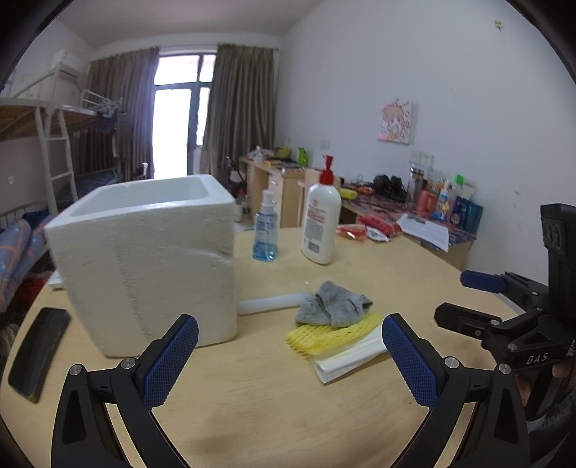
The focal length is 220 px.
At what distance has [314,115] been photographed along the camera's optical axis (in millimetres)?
2089

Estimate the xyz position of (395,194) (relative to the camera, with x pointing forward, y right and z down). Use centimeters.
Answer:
(113.7, 60.0, -31.6)

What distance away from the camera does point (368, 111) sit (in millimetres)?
1381

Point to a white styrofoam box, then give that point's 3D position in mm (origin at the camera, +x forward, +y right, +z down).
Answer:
(148, 252), at (148, -111, 2)

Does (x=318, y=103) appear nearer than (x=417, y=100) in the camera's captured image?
No

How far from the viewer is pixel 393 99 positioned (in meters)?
1.13

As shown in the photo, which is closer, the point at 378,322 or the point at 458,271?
the point at 378,322

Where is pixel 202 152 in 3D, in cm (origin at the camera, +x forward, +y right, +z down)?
(303.3, -136.7, -152.3)

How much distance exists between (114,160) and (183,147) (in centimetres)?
116.8

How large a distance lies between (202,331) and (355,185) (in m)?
1.32

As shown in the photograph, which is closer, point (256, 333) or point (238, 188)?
point (256, 333)

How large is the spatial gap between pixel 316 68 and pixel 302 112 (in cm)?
60.2

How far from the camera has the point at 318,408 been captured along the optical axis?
0.549 ft

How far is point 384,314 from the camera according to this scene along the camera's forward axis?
0.971ft

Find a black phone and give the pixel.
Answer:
(38, 353)

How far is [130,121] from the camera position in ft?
7.32

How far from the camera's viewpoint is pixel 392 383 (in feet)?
0.62

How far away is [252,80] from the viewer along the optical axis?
107.19 inches

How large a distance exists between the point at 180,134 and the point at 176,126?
0.512ft
